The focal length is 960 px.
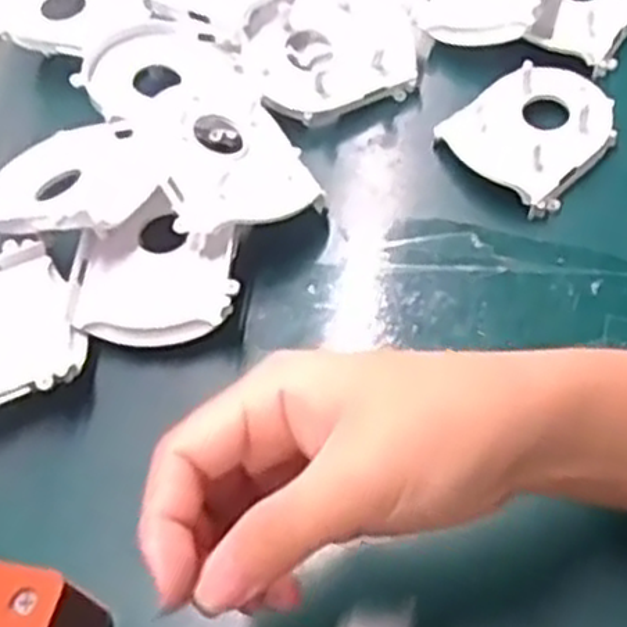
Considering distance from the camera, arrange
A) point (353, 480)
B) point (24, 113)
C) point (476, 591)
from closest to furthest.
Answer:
point (353, 480) < point (476, 591) < point (24, 113)

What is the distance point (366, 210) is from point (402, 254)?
30 mm

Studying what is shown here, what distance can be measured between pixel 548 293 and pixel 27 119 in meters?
0.27

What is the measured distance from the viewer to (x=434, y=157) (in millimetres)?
461

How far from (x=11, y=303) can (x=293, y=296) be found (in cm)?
11.6

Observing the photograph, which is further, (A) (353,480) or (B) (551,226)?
(B) (551,226)

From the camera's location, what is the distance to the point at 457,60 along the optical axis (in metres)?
0.48

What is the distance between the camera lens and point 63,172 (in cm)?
45.3

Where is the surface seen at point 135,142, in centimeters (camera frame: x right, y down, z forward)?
(-7.9, -7.8, 44.6)

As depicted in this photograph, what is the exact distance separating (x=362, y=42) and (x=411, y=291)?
135 mm

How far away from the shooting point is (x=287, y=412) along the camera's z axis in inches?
11.07

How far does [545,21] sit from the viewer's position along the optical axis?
47.9 cm

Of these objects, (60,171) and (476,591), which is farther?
(60,171)

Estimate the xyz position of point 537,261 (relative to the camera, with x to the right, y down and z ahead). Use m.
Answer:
(0.100, -0.023, 0.420)

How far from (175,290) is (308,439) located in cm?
15.5

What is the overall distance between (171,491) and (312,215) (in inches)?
7.85

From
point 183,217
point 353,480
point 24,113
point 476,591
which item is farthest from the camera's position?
point 24,113

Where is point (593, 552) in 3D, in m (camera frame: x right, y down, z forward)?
(0.108, 0.092, 0.365)

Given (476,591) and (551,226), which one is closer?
(476,591)

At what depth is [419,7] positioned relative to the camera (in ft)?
1.60

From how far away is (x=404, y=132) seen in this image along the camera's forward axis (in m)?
0.48

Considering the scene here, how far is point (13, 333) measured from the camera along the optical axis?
0.42 metres

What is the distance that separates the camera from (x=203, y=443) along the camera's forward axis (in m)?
0.28
